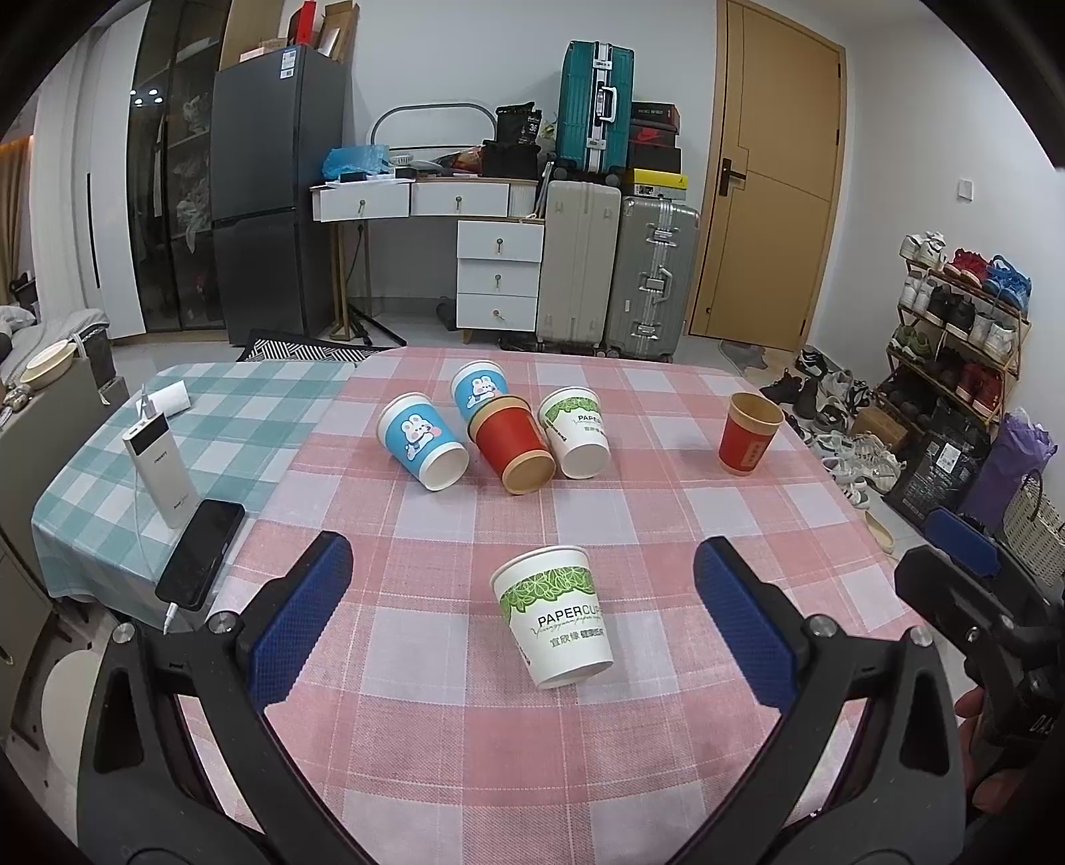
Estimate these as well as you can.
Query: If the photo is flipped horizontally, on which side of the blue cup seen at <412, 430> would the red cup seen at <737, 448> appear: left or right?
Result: left
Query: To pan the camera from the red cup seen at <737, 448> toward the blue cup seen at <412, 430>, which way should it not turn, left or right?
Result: right
